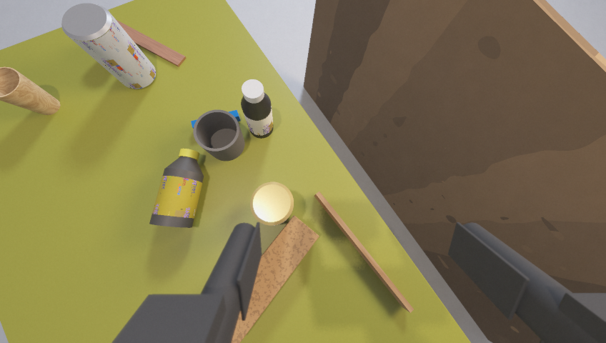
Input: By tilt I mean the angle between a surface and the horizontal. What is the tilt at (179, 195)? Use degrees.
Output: 25
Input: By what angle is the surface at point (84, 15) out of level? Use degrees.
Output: 0
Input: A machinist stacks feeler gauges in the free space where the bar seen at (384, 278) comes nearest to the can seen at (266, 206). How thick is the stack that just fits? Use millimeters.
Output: 48
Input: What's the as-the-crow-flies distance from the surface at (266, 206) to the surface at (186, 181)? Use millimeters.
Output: 159
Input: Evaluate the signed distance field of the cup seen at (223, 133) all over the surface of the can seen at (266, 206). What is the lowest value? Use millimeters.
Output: 92
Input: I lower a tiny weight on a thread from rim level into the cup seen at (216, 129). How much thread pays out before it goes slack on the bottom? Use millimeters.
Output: 59
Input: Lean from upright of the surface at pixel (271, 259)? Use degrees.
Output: 90
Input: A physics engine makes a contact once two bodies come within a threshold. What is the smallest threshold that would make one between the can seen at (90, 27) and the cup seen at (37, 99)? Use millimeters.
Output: 102
